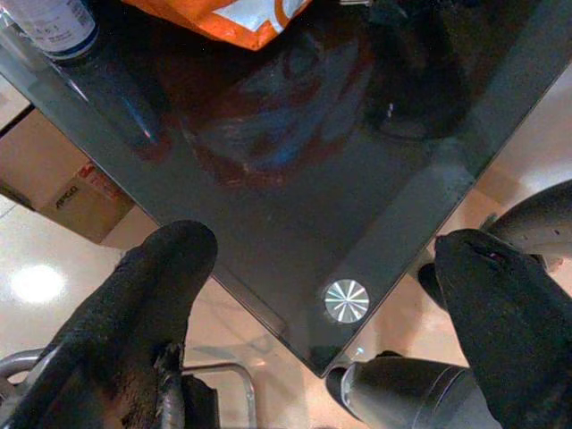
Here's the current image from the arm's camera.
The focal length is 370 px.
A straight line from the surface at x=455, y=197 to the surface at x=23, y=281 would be ninety-nine centimetres long.
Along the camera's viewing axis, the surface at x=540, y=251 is forty-nine centimetres out.
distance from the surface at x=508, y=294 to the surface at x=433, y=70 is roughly twenty-eight centimetres
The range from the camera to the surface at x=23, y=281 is eighty-six centimetres.
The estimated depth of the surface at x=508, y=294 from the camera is seven centimetres.
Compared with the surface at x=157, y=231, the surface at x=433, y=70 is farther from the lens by twenty-two centimetres.
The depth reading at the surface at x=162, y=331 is seven centimetres.
